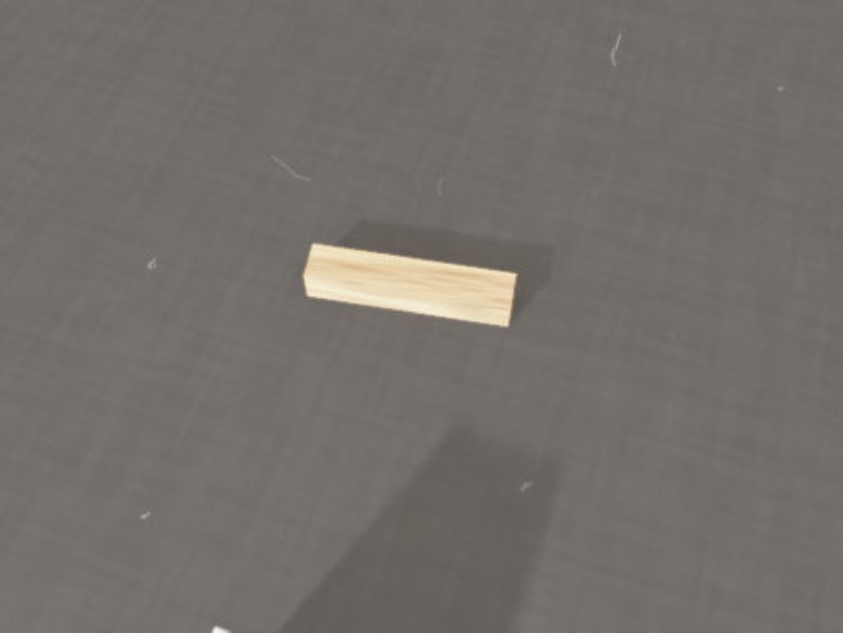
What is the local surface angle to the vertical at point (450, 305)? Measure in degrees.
1
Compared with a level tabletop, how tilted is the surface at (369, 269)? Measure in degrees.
0
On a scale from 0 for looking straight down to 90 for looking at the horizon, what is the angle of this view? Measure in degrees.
31
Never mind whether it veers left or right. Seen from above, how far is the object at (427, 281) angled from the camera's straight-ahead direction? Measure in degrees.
80
